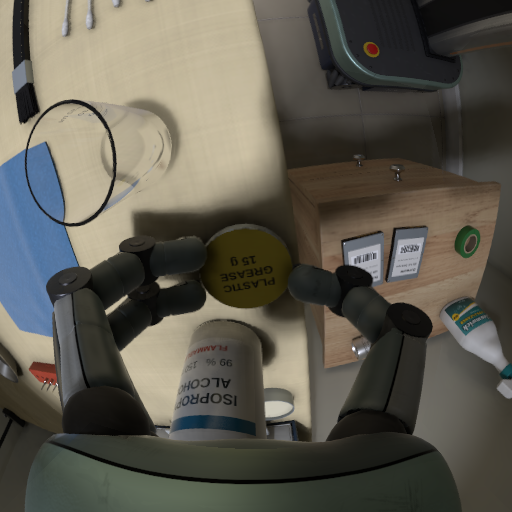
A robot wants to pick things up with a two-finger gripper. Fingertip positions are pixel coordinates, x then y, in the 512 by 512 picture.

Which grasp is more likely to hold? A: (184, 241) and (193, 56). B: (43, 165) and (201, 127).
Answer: B

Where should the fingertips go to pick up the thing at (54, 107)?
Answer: [[104, 81], [121, 225]]

